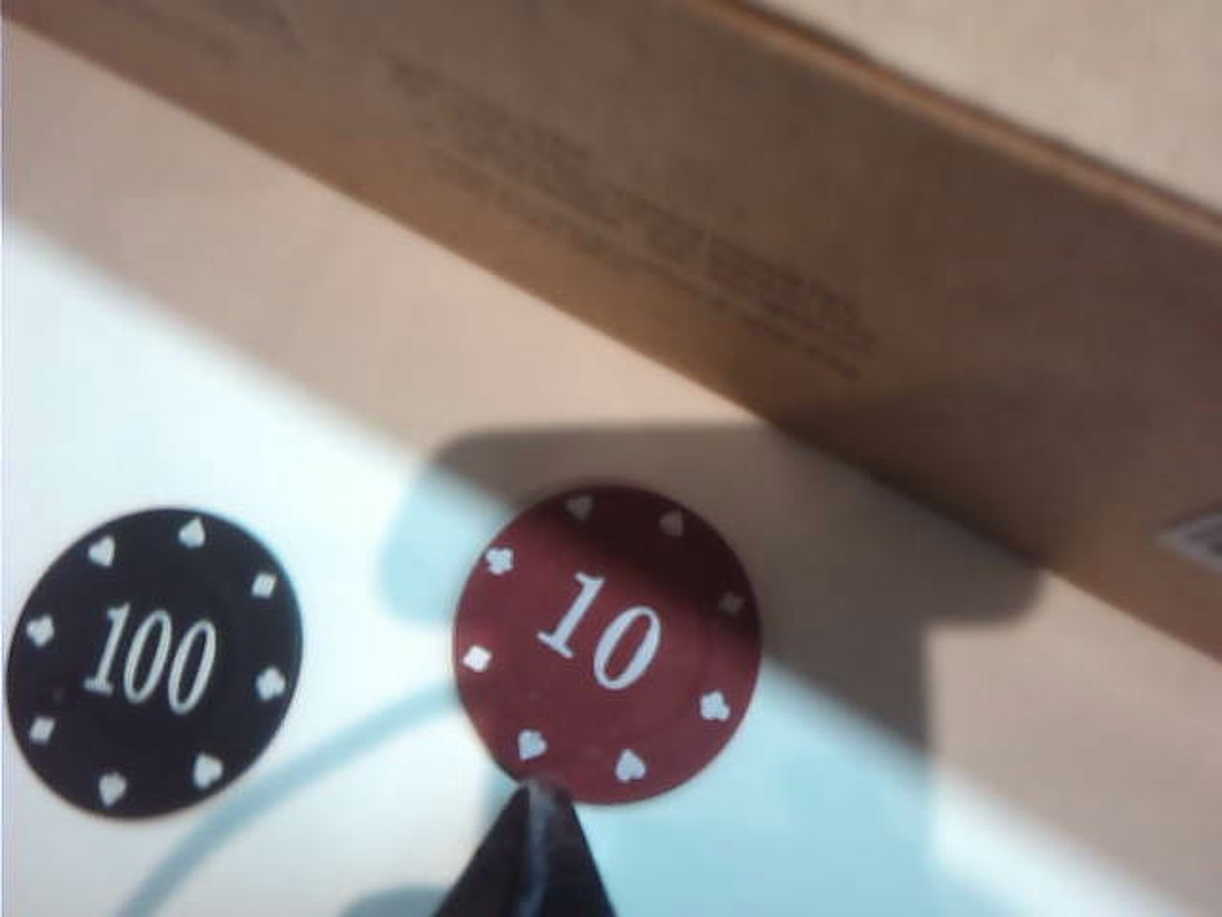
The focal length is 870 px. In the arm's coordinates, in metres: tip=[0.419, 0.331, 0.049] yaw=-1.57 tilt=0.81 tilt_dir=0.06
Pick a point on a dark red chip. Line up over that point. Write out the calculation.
Dark red chip: at (610, 642)
Where the gripper would land: (553, 784)
Offset right in the image ≈ 0.006 m
Offset up in the image ≈ 0.016 m
Image right, in the arm's axes = (cos(yaw), sin(yaw)) = (cos(-1.57), sin(-1.57)) = (0.001, -1.000)
Image up, in the arm's axes = (-sin(yaw), cos(yaw)) = (1.000, 0.001)
Move = offset right × image right + offset up × image up = 0.006 × (0.001, -1.000) + 0.016 × (1.000, 0.001) = (0.016, -0.006) m
Target = tip + move = (0.419, 0.331) + (0.016, -0.006) = (0.435, 0.325) m
Length of the move = √(0.016² + (-0.006)²) = 0.017 m
Lined up before moving (within 0.02 m)? 0.017 < 0.02, so yes
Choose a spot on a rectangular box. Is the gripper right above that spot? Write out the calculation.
Rectangular box: at (802, 249)
Where the gripper would land: (553, 784)
Offset right in the image ≈ 0.025 m
Offset up in the image ≈ 0.046 m
Image right, in the arm's axes = (cos(yaw), sin(yaw)) = (cos(-1.57), sin(-1.57)) = (0.001, -1.000)
Image up, in the arm's axes = (-sin(yaw), cos(yaw)) = (1.000, 0.001)
Move = offset right × image right + offset up × image up = 0.025 × (0.001, -1.000) + 0.046 × (1.000, 0.001) = (0.046, -0.025) m
Target = tip + move = (0.419, 0.331) + (0.046, -0.025) = (0.465, 0.306) m
Length of the move = √(0.046² + (-0.025)²) = 0.052 m
Lined up (within 0.02 m)? 0.052 ≥ 0.02, so no
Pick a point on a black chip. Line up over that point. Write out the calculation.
Black chip: at (153, 660)
Where the gripper would land: (553, 784)
Offset right in the image ≈ -0.052 m
Offset up in the image ≈ 0.013 m
Image right, in the arm's axes = (cos(yaw), sin(yaw)) = (cos(-1.57), sin(-1.57)) = (0.001, -1.000)
Image up, in the arm's axes = (-sin(yaw), cos(yaw)) = (1.000, 0.001)
Move = offset right × image right + offset up × image up = -0.052 × (0.001, -1.000) + 0.013 × (1.000, 0.001) = (0.013, 0.052) m
Target = tip + move = (0.419, 0.331) + (0.013, 0.052) = (0.432, 0.383) m
Length of the move = √(0.013² + 0.052²) = 0.054 m
Lined up before moving (within 0.02 m)? 0.054 ≥ 0.02, so no
